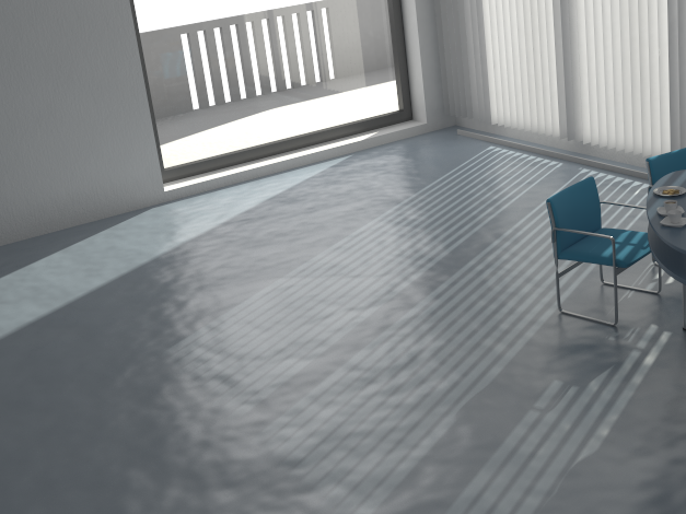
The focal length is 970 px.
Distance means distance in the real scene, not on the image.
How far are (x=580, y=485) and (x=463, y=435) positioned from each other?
0.66 m

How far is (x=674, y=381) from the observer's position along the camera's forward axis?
16.2 feet

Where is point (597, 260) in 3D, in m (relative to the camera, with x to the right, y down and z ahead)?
(1.45, 0.02, 5.52)

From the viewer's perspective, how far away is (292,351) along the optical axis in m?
5.78

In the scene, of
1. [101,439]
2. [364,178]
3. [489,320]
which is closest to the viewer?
[101,439]

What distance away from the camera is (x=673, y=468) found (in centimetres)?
425

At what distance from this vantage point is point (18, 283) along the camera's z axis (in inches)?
294

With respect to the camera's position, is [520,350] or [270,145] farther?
[270,145]

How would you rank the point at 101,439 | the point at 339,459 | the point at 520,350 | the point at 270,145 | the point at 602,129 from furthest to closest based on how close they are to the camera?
the point at 270,145 → the point at 602,129 → the point at 520,350 → the point at 101,439 → the point at 339,459

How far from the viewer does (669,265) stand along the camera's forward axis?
4388mm

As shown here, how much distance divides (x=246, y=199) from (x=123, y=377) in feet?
11.1

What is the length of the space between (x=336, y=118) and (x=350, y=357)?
497 cm

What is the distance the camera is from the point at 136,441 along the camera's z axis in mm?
5032

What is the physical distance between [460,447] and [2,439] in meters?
2.43

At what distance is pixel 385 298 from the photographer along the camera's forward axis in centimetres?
636

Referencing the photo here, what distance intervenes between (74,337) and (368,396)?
224cm

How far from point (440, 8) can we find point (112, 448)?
257 inches

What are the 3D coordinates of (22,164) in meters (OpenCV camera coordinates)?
(-2.76, -0.80, 8.34)

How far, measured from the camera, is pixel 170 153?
9.34m

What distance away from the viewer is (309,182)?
9.14 metres

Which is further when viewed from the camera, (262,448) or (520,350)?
(520,350)

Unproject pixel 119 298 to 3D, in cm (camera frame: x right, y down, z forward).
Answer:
(-159, 29, 693)

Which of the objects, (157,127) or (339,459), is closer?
(339,459)
